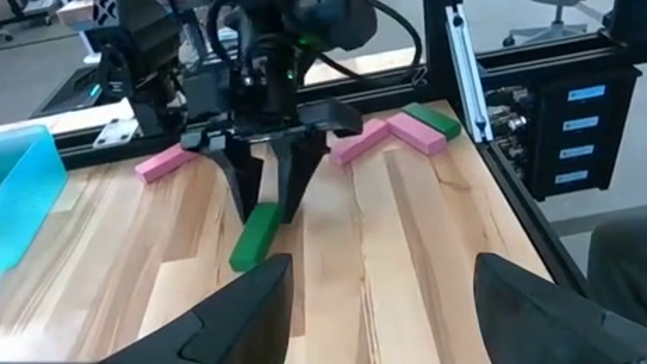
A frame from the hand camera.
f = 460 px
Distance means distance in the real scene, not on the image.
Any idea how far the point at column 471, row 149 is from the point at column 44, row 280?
430 millimetres.
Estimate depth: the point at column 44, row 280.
427 millimetres.
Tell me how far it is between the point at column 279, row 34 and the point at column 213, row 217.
186 millimetres.
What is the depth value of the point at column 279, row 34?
401 millimetres.
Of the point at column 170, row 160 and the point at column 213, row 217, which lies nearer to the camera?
The point at column 213, row 217.
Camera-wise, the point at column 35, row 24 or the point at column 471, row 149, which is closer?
The point at column 471, row 149.
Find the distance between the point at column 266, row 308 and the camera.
80 millimetres.
